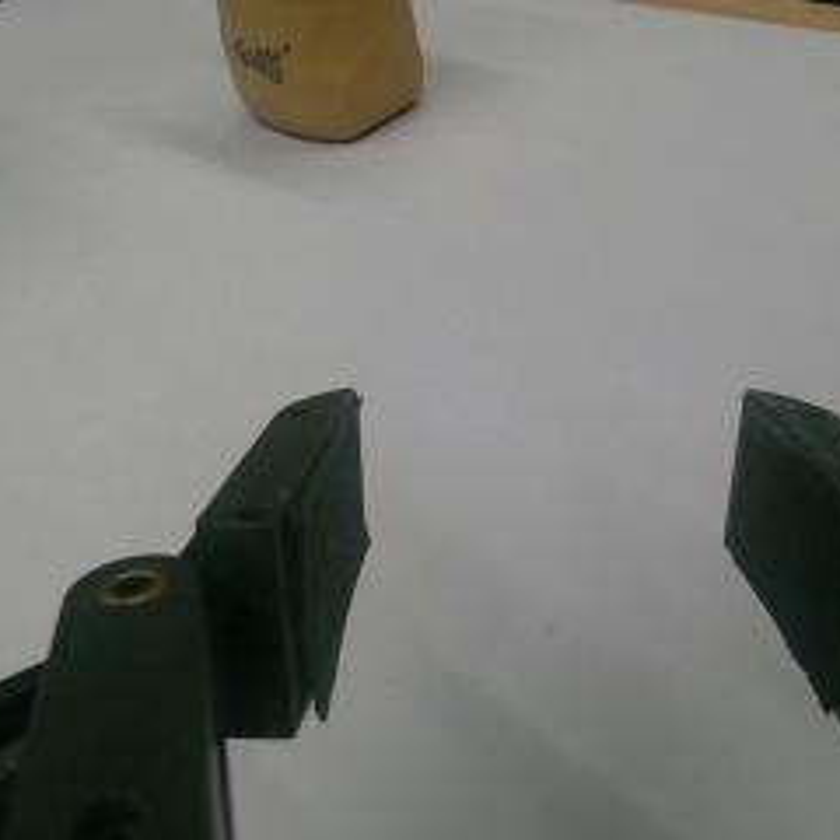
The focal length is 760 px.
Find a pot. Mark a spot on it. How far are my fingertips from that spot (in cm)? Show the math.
Where the fingertips would meet: pixel (541, 478), depth: about 11.2 cm
Pot: pixel (320, 57), depth: about 28.6 cm
Ahead = object depth - fingertip depth = 28.6 - 11.2 = 17.4 cm
Right of the fingertips: about -6.9 cm
Down from the fingertips: about -14.6 cm
Distance = sqrt(ahead^2 + right^2 + down^2) = sqrt(17.4^2 + (-6.9)^2 + (-14.6)^2) = 23.7 cm
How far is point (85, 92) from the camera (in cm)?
37.4
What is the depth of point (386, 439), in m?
0.195
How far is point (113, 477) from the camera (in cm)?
19.5
